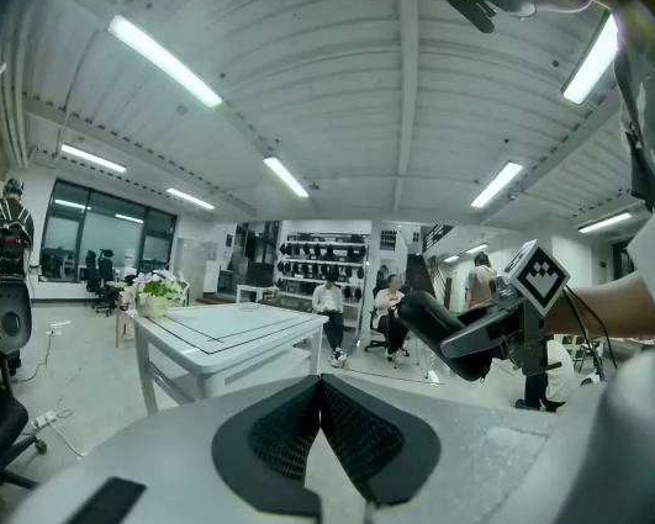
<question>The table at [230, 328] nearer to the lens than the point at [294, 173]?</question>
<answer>yes</answer>
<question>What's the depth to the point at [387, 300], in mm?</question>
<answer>2878 mm</answer>
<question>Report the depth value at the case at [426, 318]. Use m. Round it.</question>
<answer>0.22 m</answer>
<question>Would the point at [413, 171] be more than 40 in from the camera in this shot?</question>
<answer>yes</answer>
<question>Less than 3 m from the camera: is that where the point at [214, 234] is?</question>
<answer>no</answer>
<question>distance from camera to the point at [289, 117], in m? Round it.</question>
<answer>1.92 m</answer>
